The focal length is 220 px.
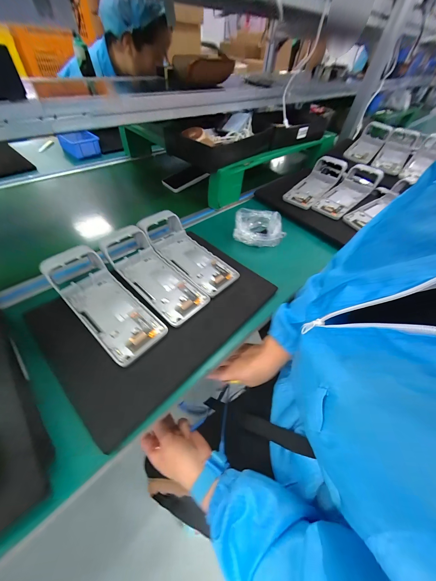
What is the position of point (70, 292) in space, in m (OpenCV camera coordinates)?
(-0.236, 0.003, 0.346)

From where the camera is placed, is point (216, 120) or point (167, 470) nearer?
point (167, 470)

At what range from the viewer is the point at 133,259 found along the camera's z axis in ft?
1.342

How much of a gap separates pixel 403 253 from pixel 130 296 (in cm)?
36.2

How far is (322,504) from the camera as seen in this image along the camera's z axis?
27.2 cm

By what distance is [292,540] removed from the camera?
0.225m

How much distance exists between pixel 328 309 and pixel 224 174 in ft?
1.449

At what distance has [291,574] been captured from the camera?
20.5 cm

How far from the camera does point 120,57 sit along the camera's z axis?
0.790 m

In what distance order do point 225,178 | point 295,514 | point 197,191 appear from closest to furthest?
point 295,514 < point 225,178 < point 197,191

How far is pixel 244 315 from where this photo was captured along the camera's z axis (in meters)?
0.370

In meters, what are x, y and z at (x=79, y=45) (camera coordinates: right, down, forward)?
(-0.409, -0.723, 0.637)

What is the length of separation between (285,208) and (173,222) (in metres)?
0.327

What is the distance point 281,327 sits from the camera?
1.208ft

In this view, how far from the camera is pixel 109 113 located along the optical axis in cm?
41.2

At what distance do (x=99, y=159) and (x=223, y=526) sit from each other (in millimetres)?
1005

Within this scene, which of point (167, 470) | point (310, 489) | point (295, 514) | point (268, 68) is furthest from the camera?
point (268, 68)

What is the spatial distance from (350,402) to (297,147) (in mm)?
785

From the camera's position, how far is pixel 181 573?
886 mm

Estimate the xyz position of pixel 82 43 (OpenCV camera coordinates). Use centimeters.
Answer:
(-39.7, -72.4, 63.2)

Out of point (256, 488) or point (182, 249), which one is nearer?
point (256, 488)

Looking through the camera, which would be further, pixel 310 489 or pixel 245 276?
pixel 245 276

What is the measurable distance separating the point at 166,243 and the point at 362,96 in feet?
3.512
